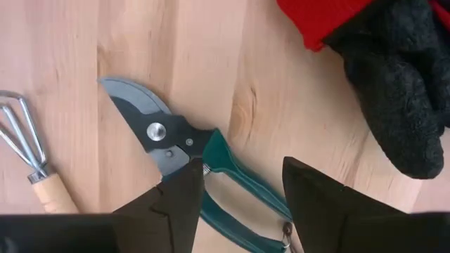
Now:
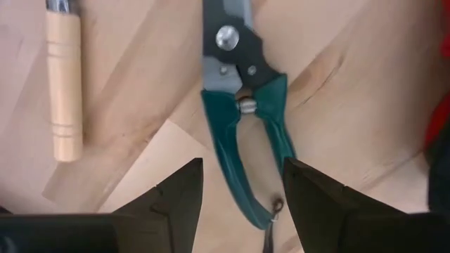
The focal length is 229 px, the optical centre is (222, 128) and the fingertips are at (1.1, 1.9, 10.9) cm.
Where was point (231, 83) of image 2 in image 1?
[180, 159]
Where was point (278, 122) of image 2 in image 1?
[235, 169]
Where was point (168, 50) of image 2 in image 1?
[126, 159]
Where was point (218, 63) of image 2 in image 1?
[161, 151]
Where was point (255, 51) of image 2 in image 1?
[183, 127]
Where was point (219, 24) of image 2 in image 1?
[145, 126]
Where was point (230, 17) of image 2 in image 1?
[149, 115]
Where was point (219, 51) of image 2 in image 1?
[156, 143]
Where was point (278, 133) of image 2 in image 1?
[242, 177]
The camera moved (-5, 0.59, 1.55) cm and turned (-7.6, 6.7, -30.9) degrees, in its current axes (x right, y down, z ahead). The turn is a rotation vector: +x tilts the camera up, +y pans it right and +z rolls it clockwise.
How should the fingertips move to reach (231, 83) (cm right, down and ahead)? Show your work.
In image 1: (180, 159)
Lens distortion: small
Without the rotation = (180, 159) rotated by (7.6, -6.7, 30.9) degrees = (151, 96)
Parallax in x = 151 - 231 = -80 px
Pixels from centre = 151 - 222 = -71 px
Depth = (focal length × move right - pixels from centre × move ahead) / parallax = (229 × (-5) - (-71) × 1.55) / (-80) = (-1145 - (-110.05)) / (-80) = -1034.95 / (-80) = 12.9 cm
Right of the camera = (x - centre x) × depth / focal length = (231 - 222) × 12.9 / 229 = 0.5 cm
Down from the camera = (y - centre y) × depth / focal length = (83 - 128) × 12.9 / 229 = -2.5 cm
From the fingertips = (right, down, depth) - fingertips = (0.5, -2.5, 12.9) - (1.1, 1.9, 10.9) = (-0.6, -4.4, 2.0) cm
Would closing now pinch that exact spot? no
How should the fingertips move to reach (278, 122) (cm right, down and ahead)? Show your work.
In image 1: (235, 169)
Lens distortion: small
Without the rotation = (235, 169) rotated by (7.6, -6.7, 30.9) degrees = (195, 134)
Parallax in x = 195 - 278 = -83 px
Pixels from centre = 195 - 222 = -27 px
Depth = (focal length × move right - pixels from centre × move ahead) / parallax = (229 × (-5) - (-27) × 1.55) / (-83) = (-1145 - (-41.85)) / (-83) = -1103.15 / (-83) = 13.3 cm
Right of the camera = (x - centre x) × depth / focal length = (278 - 222) × 13.3 / 229 = 3.3 cm
Down from the camera = (y - centre y) × depth / focal length = (122 - 128) × 13.3 / 229 = -0.3 cm
From the fingertips = (right, down, depth) - fingertips = (3.3, -0.3, 13.3) - (1.1, 1.9, 10.9) = (2.2, -2.2, 2.4) cm
Would closing now pinch that exact spot? no
